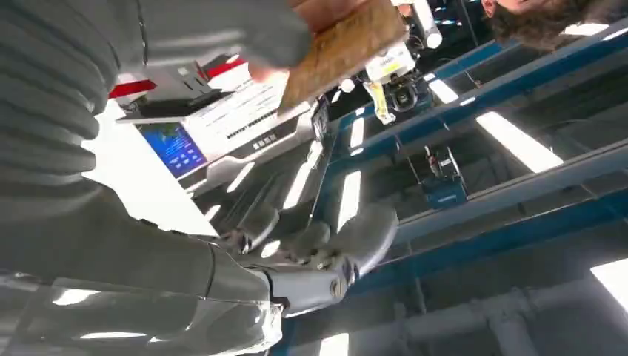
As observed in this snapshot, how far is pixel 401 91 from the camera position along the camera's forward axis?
219.8 cm

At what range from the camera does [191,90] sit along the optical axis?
1.316m

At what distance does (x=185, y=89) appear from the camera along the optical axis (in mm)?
1310
